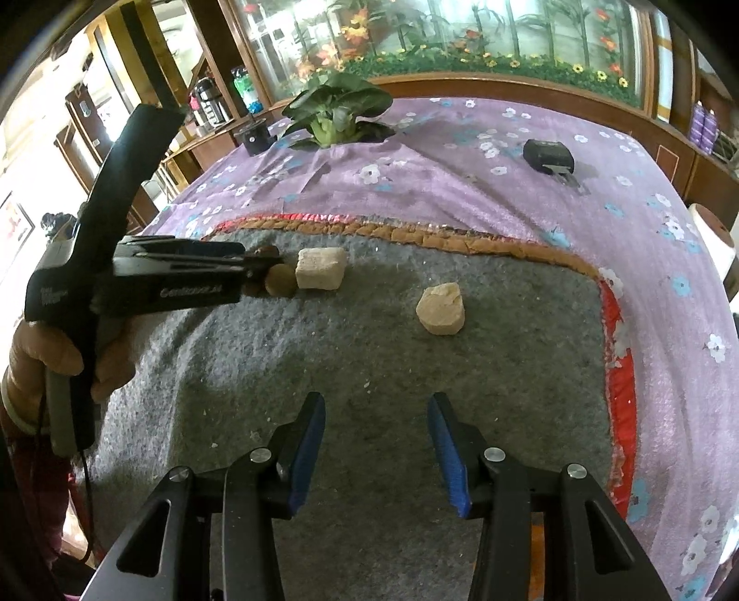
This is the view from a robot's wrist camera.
Q1. Suppose the picture is spun 180°: on which side of the pale cylinder at (321, 268) does the chunk land, right or left?
A1. Left.

Q2. Suppose the chunk slid a tiny bit left within the picture. Would its on-screen distance from the nut at (281, 280) grow?
A2. No.

